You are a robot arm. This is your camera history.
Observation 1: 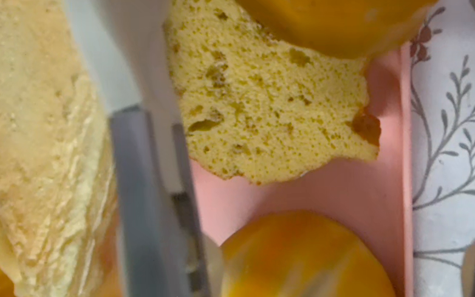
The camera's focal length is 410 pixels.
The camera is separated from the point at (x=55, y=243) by 16.9 cm.
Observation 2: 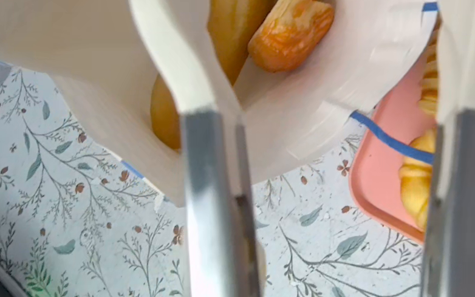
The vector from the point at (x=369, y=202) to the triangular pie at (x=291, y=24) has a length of 16.5 cm.
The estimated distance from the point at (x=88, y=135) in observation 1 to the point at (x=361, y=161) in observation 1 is 9.8 cm.
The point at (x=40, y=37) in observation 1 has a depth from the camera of 16.1 cm.
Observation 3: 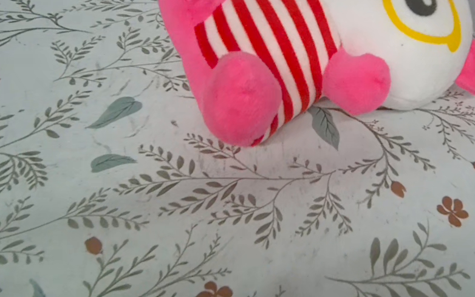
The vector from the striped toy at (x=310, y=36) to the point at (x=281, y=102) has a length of 3.8 cm.
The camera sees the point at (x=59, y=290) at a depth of 21.1 cm.
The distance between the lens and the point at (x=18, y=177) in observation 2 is 57.1 cm.
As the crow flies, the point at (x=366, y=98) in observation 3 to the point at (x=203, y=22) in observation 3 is 9.9 cm.
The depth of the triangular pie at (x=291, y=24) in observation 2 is 31.5 cm.
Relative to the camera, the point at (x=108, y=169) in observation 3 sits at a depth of 25.2 cm.
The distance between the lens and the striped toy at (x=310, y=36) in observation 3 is 21.9 cm.
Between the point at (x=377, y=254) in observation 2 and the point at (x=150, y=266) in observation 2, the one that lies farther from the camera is the point at (x=150, y=266) in observation 2.
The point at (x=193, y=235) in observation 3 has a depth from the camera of 21.9 cm.
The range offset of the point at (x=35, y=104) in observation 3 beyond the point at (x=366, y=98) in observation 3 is 8.5 cm.
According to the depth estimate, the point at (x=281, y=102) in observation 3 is 22.3 cm from the camera.
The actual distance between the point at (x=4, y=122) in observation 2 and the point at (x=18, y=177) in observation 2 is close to 8.1 cm.
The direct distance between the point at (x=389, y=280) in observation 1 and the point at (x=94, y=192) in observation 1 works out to 11.7 cm.
